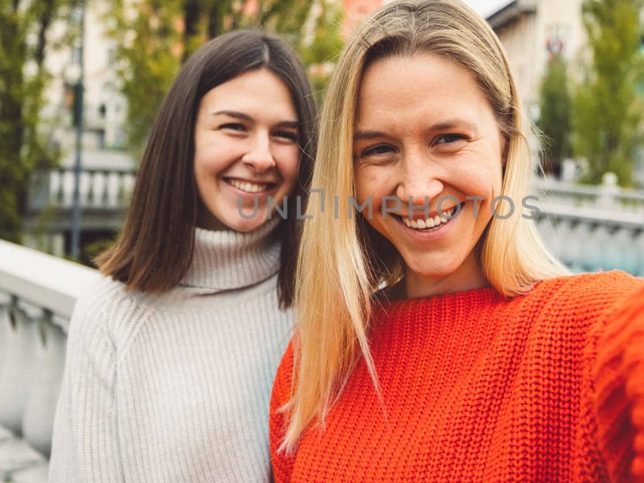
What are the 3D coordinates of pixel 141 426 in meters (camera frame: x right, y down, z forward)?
(-0.38, 0.39, 1.63)

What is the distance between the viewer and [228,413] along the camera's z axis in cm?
168

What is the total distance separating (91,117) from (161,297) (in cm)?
3860

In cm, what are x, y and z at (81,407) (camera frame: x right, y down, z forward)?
(-50, 34, 160)

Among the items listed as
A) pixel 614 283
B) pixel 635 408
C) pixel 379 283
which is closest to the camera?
pixel 635 408

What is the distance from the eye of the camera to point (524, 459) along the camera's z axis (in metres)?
0.98

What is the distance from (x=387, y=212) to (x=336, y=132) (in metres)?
0.17

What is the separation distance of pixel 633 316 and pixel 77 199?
34.1ft

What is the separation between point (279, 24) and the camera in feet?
25.5

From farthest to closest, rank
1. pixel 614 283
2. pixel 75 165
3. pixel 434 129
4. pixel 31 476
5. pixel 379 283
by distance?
pixel 75 165 → pixel 31 476 → pixel 379 283 → pixel 434 129 → pixel 614 283

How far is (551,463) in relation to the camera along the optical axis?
96 cm

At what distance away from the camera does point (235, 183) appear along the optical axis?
1.74 metres

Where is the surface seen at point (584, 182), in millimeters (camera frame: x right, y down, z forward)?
(7330, -1653, 19855)

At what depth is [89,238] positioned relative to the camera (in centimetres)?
1429

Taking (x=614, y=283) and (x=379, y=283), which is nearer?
(x=614, y=283)

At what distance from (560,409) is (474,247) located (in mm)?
421

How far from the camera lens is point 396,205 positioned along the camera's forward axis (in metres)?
1.28

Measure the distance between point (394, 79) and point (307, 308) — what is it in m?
0.49

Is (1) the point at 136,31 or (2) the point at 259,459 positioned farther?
(1) the point at 136,31

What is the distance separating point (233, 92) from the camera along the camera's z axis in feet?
5.63

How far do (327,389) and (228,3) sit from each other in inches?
267

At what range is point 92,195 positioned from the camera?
1359 centimetres

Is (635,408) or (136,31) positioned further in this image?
(136,31)
